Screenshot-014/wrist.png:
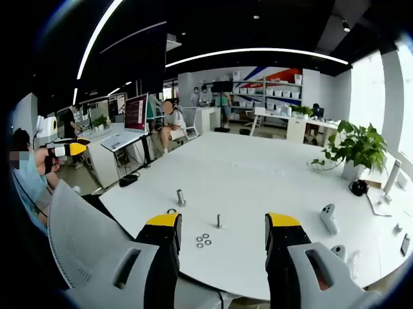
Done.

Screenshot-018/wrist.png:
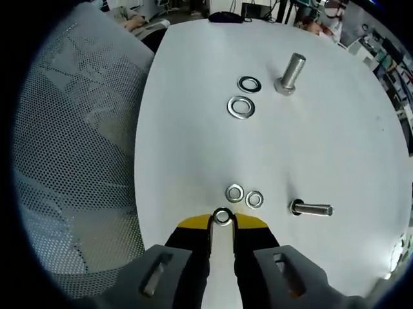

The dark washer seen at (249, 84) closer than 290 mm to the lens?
Yes.
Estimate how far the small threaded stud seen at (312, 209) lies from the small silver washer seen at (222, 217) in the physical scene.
90 mm.
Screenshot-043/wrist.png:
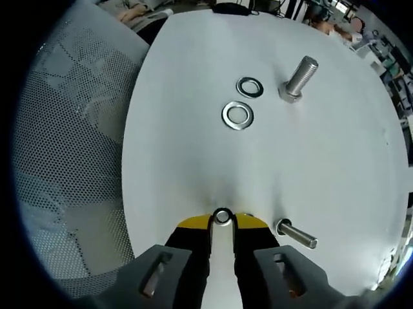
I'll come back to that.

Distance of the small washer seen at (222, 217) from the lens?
122 mm.
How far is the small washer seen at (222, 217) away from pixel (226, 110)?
115 mm.
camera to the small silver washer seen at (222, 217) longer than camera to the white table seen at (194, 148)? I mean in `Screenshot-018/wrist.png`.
No.
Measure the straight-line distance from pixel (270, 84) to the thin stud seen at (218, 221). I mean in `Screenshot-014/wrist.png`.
5182 mm.
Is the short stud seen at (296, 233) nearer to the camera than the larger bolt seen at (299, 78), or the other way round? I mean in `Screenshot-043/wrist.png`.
The short stud.
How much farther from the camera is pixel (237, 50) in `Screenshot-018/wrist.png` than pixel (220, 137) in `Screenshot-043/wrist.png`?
66 mm.
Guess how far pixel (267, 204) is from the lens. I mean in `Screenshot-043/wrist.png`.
130 mm.
